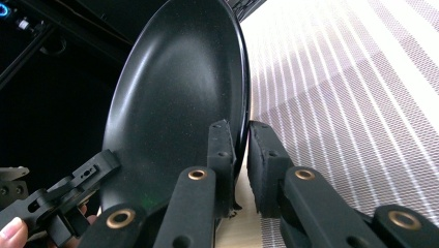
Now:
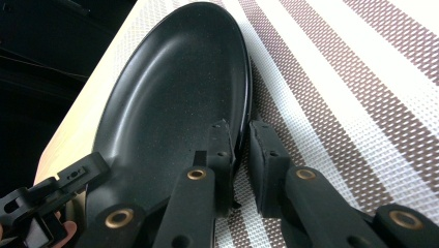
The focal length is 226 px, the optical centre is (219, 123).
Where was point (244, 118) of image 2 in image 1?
moved
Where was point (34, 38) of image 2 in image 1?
[132, 19]
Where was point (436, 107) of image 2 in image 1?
out of view
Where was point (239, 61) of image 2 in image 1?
moved
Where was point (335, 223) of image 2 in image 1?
on the gripper
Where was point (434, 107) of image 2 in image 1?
out of view
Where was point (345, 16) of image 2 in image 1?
out of view
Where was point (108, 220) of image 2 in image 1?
on the gripper
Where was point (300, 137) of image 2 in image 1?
moved
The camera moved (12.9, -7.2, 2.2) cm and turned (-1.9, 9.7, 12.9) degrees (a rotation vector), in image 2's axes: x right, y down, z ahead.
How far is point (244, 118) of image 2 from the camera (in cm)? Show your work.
In image 1: it moved, so can't triangulate
Depth by eye ≈ 10.2 cm
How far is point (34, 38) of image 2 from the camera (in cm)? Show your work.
In image 1: (132, 19)
Lens distortion: small
Corrected for the turn = (132, 19) rotated by (1.9, -9.7, -12.9) degrees = (58, 29)
Parallax in x = 58 - 34 = 24 px
Pixels from centre = 58 - 219 = -161 px
Depth = (focal length × move right - pixels from centre × move ahead) / parallax = (226 × 12.9 - (-161) × 2.2) / 24 = (2915.4 - (-354.2)) / 24 = 3269.6 / 24 = 136.2 cm
